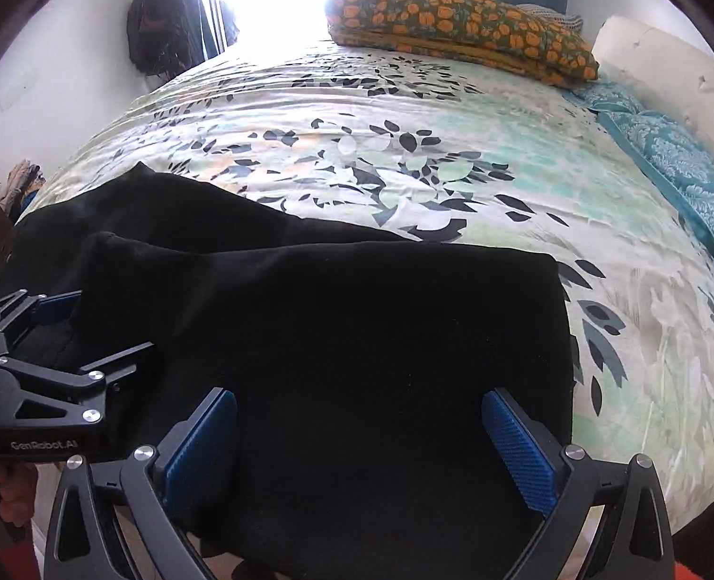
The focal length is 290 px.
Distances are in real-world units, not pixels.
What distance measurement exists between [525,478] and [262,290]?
13.0 cm

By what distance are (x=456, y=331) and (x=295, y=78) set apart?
59.6cm

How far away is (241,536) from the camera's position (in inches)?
3.16

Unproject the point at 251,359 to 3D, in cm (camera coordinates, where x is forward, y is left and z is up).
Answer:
(12.2, 4.7, -3.1)

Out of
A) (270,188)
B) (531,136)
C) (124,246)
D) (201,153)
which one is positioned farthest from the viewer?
(531,136)

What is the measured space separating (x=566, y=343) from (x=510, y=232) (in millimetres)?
108

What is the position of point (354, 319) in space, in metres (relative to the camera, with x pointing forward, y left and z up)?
(0.126, 0.001, -0.013)

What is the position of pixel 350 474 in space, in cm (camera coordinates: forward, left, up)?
(9.9, 0.2, -7.3)

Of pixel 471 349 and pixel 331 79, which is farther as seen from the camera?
pixel 331 79

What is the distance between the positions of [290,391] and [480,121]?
44.8cm

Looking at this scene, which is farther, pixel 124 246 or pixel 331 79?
pixel 331 79

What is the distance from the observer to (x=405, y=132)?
0.31 metres

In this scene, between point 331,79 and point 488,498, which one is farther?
point 331,79

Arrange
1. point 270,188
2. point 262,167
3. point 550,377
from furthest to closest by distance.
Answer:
point 262,167 → point 270,188 → point 550,377

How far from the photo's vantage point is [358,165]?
0.25 meters

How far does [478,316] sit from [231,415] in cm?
11.4

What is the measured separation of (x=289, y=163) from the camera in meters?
0.26

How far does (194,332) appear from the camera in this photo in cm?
13.0

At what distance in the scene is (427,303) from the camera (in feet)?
0.41

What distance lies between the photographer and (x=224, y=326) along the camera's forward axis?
0.13m

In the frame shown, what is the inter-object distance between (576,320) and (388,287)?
13.6cm

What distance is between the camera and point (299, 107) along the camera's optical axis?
0.36 meters

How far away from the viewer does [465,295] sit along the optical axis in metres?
0.13
